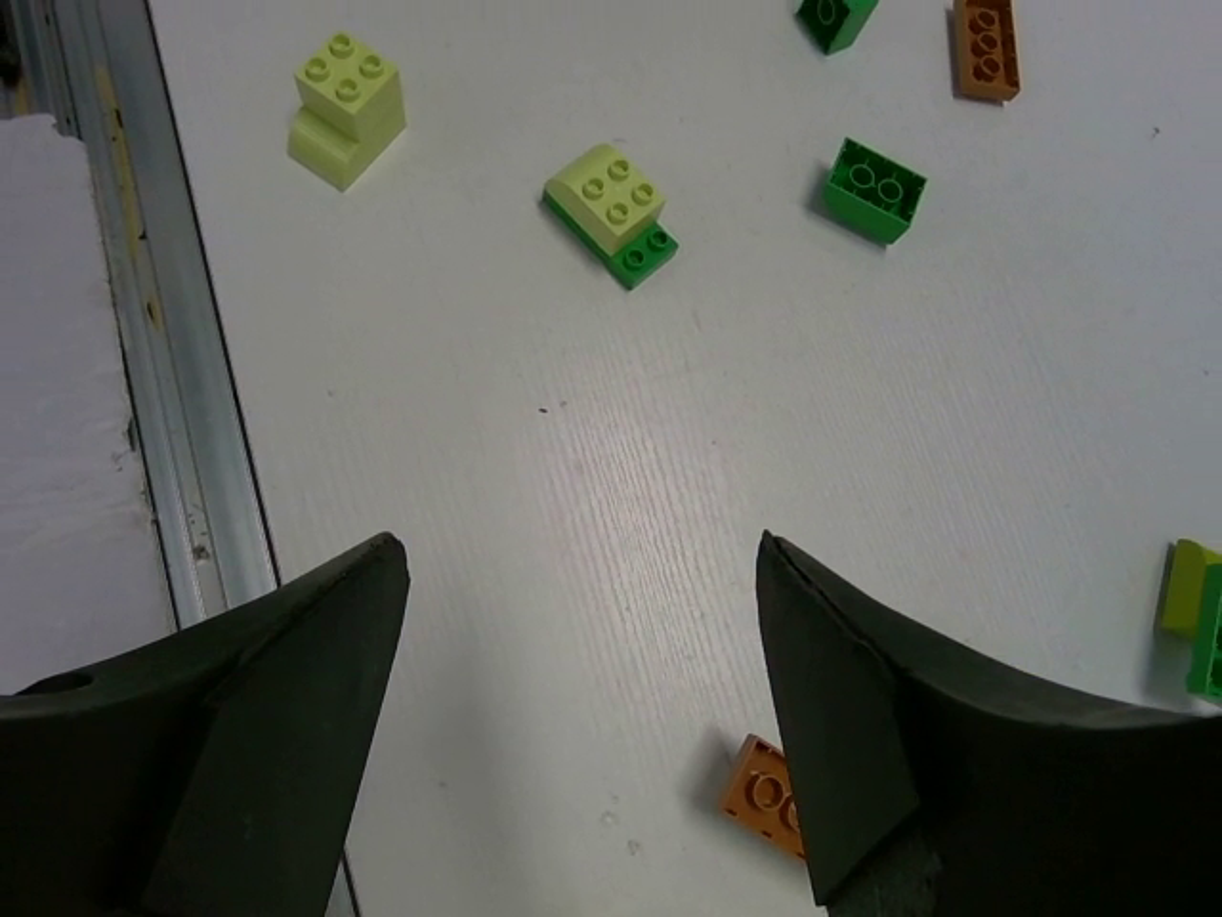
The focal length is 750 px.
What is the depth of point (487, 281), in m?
0.351
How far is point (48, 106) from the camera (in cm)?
33.7
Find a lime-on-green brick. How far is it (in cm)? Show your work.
Location: (600, 190)
Opposite edges: (572, 162), (641, 231)
Span in the image = √((641 - 572)² + (231 - 162)²) = 98 px
True span ≈ 4.6 cm
Depth = focal length · true span / span in the image = 750 · 4.6 / 98 = 35.2 cm
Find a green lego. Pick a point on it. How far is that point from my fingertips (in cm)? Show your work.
Where the fingertips would meet: pixel (579, 553), depth ≈ 14.9 cm
Green lego: pixel (871, 191), depth ≈ 38.0 cm
Forward = object depth - fingertip depth = 38.0 - 14.9 = 23.1 cm
Right of the fingertips ≈ 13.9 cm
Down from the fingertips ≈ -15.8 cm
Total distance = √(forward² + right² + down²) = √(23.1² + 13.9² + (-15.8)²) = 31.2 cm
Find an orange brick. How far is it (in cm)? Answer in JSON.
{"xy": [986, 39], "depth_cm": 42.7}
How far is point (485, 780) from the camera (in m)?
0.300
